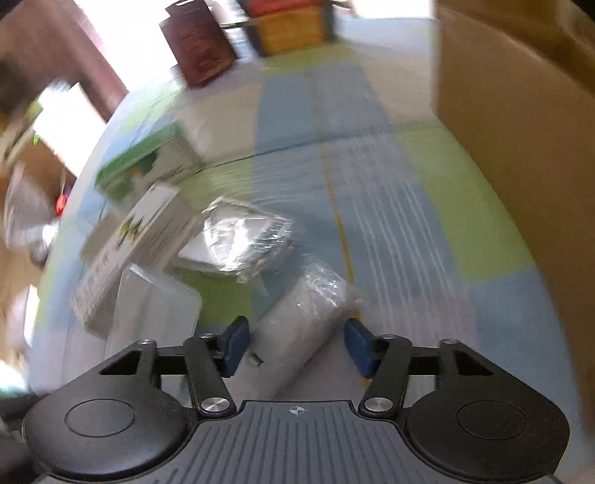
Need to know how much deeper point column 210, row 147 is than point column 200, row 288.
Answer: 86mm
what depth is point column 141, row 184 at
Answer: 259mm
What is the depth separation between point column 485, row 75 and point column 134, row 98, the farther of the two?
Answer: 340mm
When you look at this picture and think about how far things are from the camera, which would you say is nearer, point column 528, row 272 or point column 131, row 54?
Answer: point column 528, row 272
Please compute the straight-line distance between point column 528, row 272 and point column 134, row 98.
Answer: 723mm
